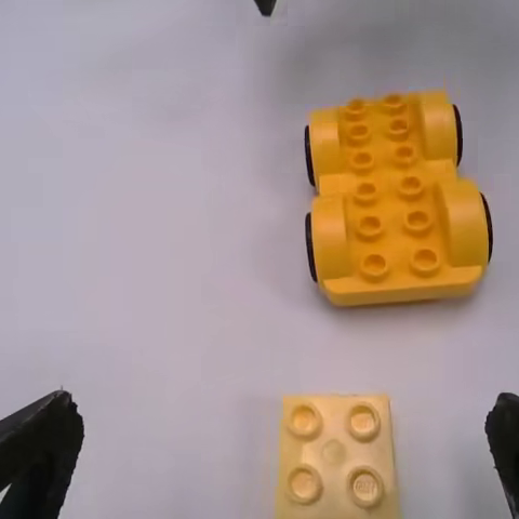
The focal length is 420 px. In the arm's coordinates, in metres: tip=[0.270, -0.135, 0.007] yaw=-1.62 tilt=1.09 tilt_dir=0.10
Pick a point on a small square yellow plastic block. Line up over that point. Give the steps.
Small square yellow plastic block: pixel (336, 438)
Going straight down, the gripper lands at: (307, 441)
Gap right in the image ~ 0.008 m
Gap up in the image ~ 0.000 m
Image right, in the arm's axes = (cos(yaw), sin(yaw)) = (cos(-1.62), sin(-1.62)) = (-0.049, -0.999)
Image up, in the arm's axes = (-sin(yaw), cos(yaw)) = (0.999, -0.049)
Move = gap right * image right + gap up * image up = 0.008 * (-0.049, -0.999) + 0.000 * (0.999, -0.049) = (0.000, -0.008) m
Goal = tip + move = (0.270, -0.135) + (0.000, -0.008) = (0.270, -0.143) m
Length of the move = sqrt(0.000**2 + (-0.008)**2) = 0.008 m
Already lined up (within 0.02 m)? 0.008 < 0.02, so yes
